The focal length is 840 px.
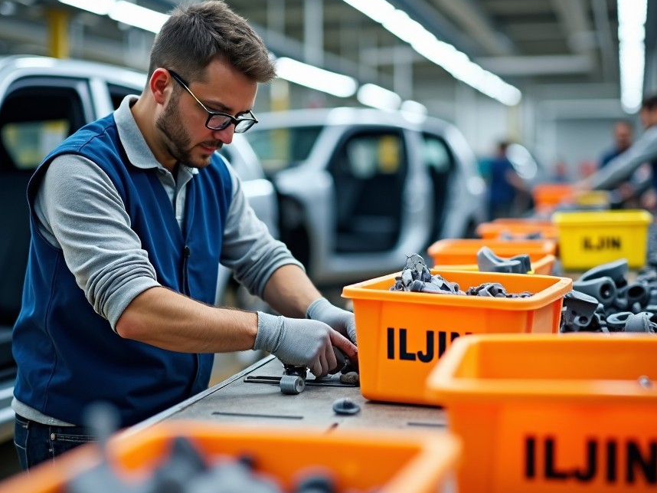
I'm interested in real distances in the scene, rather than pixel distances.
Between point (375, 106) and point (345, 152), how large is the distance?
1048 centimetres

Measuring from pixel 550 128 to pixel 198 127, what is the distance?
1325 inches

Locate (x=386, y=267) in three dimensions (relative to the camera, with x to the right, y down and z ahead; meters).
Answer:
(0.51, 0.19, 7.43)

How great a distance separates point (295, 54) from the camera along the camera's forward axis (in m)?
9.65

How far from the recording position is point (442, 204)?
28.2 ft

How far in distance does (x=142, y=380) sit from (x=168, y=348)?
0.16 metres

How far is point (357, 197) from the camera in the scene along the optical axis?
27.5 ft

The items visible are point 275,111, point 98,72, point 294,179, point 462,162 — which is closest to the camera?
point 98,72

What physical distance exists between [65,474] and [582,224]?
9.48 ft

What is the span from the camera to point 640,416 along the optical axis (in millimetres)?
1019

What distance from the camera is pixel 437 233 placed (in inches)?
328

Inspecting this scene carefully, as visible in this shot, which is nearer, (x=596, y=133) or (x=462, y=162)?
(x=462, y=162)

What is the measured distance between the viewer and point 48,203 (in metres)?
1.82

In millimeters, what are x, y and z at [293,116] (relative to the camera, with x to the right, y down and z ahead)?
(-320, -1194, 7727)

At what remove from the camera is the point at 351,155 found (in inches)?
339

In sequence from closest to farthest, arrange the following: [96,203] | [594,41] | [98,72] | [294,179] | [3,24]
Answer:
[96,203]
[98,72]
[294,179]
[3,24]
[594,41]

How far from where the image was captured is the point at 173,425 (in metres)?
1.04

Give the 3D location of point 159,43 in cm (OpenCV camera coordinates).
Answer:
(-40, -48, 200)

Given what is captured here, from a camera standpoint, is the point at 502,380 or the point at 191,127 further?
the point at 191,127

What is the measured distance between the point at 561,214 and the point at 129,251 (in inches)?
95.1

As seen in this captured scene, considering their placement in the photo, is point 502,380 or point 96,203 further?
point 96,203

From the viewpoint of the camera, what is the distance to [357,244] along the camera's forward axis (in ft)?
26.1

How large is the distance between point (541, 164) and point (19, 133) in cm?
1640
